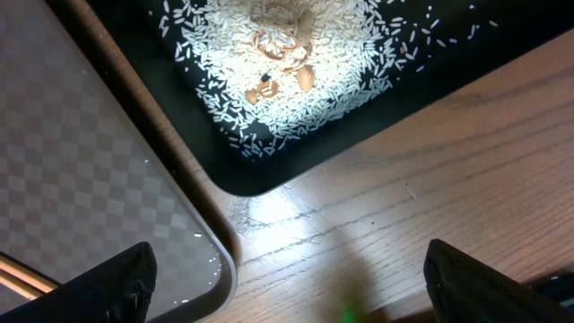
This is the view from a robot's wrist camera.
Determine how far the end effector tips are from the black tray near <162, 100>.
That's about 0.121 metres.

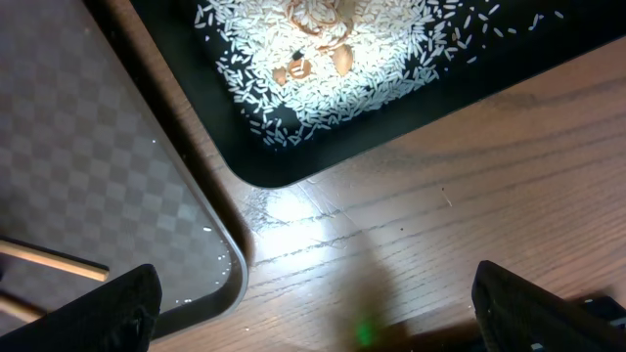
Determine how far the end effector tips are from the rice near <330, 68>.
That's about 0.134 metres.

